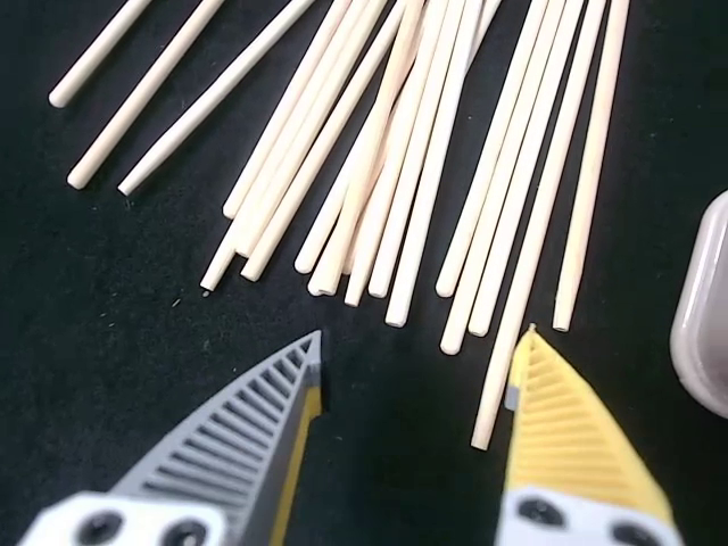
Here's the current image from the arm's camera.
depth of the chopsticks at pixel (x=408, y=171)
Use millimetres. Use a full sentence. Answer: The camera sees the chopsticks at pixel (x=408, y=171) at a depth of 178 mm.
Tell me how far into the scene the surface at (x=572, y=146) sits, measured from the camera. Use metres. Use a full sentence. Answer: Looking through the camera, the surface at (x=572, y=146) is about 0.182 m away.
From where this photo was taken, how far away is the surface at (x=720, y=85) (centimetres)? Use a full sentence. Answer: The estimated depth of the surface at (x=720, y=85) from the camera is 18.4 cm.
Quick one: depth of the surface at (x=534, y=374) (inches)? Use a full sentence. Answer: The surface at (x=534, y=374) has a depth from the camera of 4.5 in.
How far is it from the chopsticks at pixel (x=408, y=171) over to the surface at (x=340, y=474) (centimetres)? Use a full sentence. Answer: Measured point to point, the chopsticks at pixel (x=408, y=171) and the surface at (x=340, y=474) are 10.1 cm apart.
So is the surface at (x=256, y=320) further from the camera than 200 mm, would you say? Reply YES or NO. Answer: NO.
